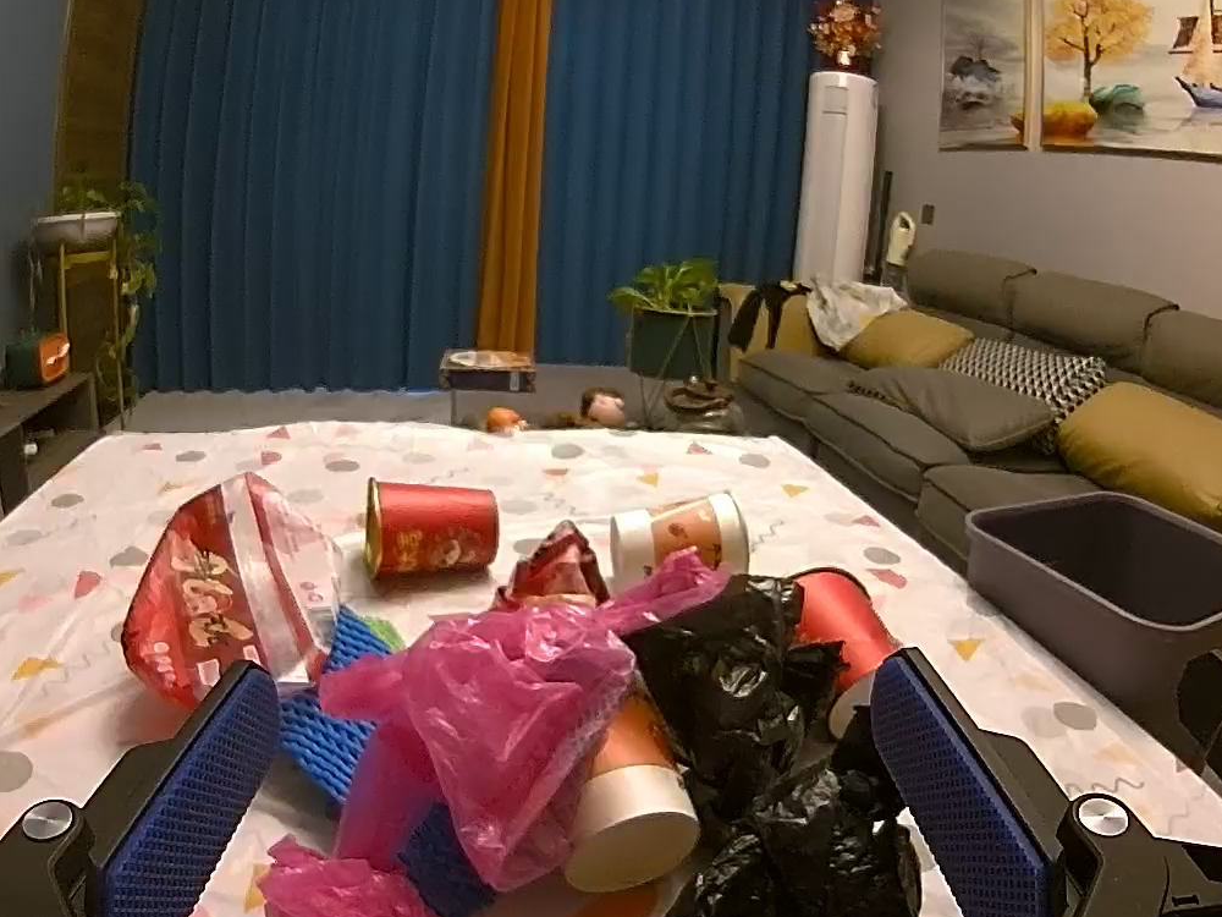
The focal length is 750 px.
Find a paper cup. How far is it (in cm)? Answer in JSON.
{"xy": [710, 523], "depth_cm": 46.1}
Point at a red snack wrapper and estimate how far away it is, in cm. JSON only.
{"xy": [235, 578], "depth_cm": 34.6}
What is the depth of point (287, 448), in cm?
69.5
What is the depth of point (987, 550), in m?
0.483
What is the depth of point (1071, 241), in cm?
219.2
